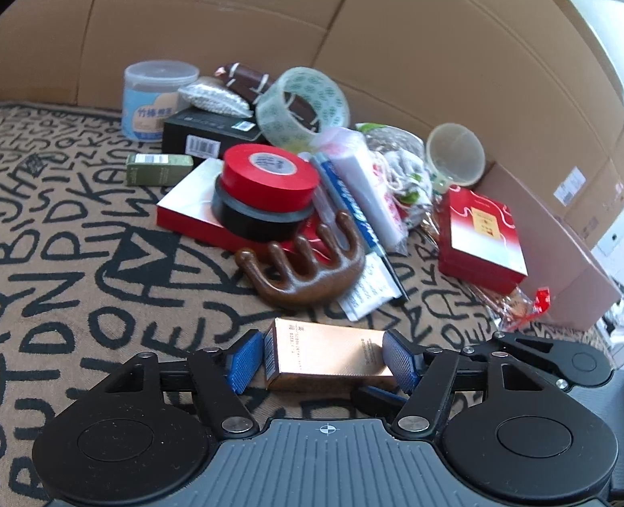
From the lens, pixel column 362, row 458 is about 49 mm away.
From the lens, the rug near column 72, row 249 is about 159 mm away.
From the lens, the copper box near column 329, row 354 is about 135 mm away.
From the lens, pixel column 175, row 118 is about 267 mm away.
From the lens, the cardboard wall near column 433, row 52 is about 325 mm away.
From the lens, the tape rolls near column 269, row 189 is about 195 mm away.
